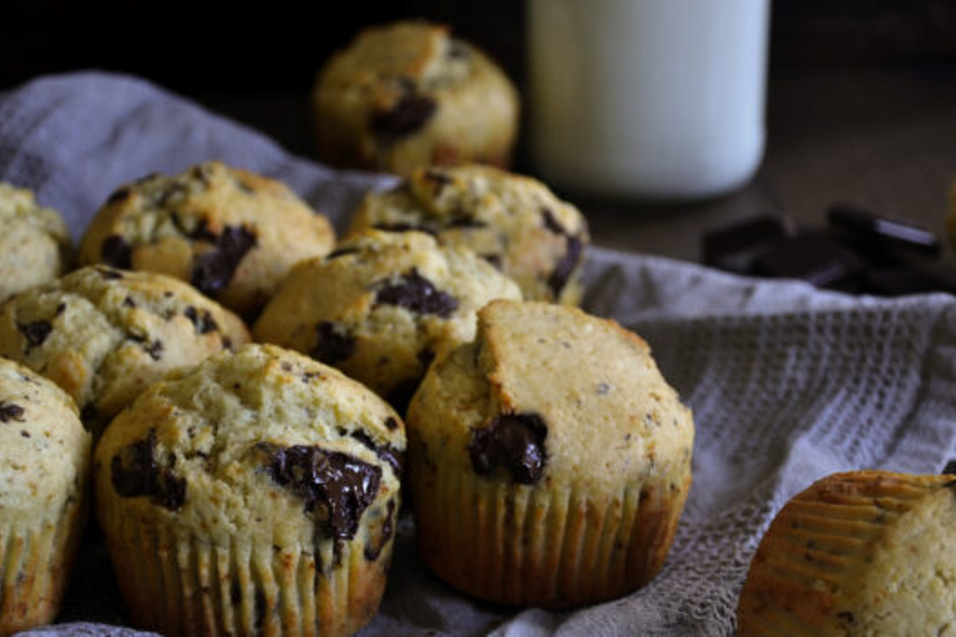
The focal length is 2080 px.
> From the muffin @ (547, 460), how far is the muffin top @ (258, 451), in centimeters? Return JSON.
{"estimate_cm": 7}
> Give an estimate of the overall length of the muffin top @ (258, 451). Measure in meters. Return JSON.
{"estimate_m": 0.07}
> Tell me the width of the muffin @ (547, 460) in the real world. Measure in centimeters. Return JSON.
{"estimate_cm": 7}
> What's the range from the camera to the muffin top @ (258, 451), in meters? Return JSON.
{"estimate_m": 0.46}
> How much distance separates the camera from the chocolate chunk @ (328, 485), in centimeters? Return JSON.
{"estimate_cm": 46}
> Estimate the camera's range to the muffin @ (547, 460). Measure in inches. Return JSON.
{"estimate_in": 19}
